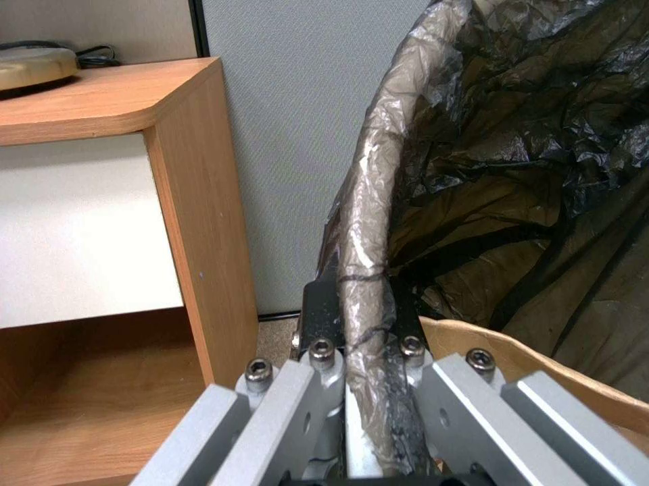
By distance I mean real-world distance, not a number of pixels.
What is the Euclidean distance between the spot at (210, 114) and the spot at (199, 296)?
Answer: 194 mm
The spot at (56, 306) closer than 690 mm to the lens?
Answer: Yes
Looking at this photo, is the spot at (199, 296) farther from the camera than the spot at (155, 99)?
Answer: Yes
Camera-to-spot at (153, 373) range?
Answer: 564 mm
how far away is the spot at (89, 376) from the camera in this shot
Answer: 563 mm
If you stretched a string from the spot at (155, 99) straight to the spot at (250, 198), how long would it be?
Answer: 324 mm
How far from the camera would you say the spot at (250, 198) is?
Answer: 616 mm
